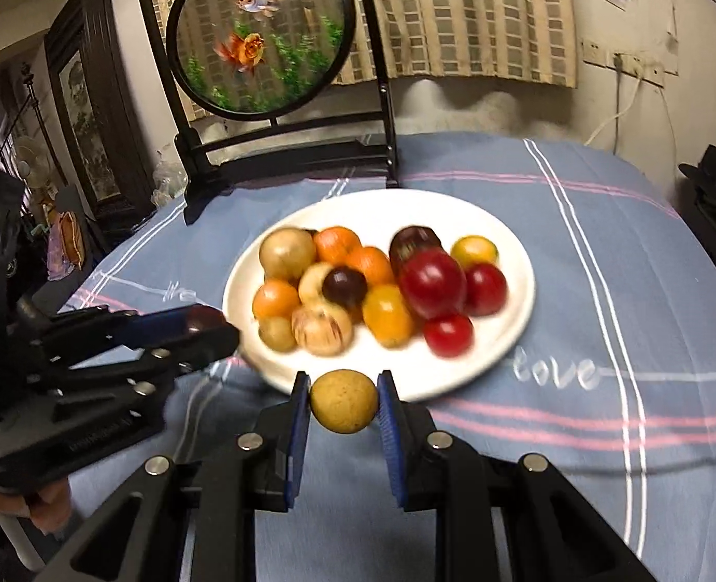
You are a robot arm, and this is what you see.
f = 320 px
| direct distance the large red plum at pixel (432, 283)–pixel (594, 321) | 14.8 cm. |
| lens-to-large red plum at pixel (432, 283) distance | 18.2 cm. |
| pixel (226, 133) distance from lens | 114.9 cm. |
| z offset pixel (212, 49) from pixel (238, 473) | 27.5 cm. |
